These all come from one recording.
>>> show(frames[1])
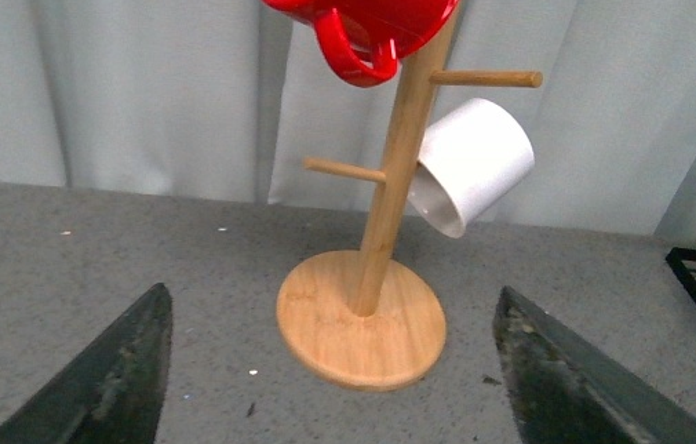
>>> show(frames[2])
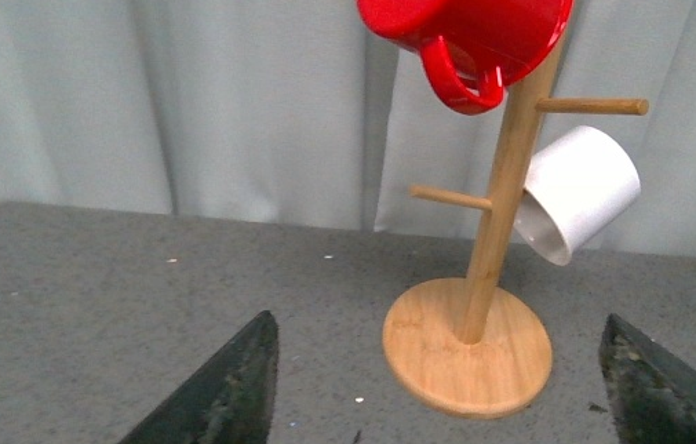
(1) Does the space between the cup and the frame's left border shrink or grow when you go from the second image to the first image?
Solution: shrink
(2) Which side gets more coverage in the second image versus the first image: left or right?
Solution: left
